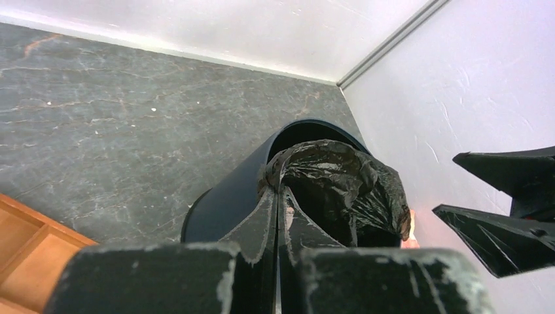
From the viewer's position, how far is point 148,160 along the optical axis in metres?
0.495

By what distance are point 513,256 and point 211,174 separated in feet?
1.517

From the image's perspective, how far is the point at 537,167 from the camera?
0.291 meters

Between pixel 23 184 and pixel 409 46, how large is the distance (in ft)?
3.064

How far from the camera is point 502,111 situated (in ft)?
2.179

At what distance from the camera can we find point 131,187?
459 mm

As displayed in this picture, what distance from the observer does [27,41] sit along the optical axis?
46.8cm

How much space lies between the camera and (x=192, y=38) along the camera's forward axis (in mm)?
643

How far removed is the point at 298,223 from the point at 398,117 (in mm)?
862

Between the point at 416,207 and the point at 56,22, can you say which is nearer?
the point at 56,22

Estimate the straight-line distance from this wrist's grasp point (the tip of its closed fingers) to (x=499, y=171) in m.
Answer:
0.296

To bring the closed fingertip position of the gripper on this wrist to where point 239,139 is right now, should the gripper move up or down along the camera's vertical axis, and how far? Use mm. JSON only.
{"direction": "up", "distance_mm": 61}

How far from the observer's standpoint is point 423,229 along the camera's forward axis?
2.684 feet

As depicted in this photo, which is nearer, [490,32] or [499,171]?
[499,171]

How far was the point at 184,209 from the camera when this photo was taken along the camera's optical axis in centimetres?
49.3

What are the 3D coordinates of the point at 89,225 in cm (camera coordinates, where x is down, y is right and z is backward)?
(9.8, -27.9, -40.5)

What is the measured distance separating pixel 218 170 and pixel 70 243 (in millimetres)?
262

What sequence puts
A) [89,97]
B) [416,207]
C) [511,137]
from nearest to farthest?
[89,97] < [511,137] < [416,207]

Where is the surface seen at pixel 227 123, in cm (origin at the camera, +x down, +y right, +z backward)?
(-7.7, -12.2, -63.2)

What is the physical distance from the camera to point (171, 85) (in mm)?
591

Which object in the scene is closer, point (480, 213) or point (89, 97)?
point (480, 213)

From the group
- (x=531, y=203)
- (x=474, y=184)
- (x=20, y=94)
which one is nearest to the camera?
(x=531, y=203)

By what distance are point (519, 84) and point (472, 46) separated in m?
0.147

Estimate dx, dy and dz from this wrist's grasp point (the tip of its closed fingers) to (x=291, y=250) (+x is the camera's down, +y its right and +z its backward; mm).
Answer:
(5, 4, 77)

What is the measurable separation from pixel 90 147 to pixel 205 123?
213 mm

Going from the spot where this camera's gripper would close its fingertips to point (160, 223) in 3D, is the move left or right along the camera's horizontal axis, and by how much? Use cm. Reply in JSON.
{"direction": "left", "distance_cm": 19.7}

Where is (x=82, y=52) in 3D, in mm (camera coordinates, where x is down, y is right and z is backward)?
(-193, -366, -513)
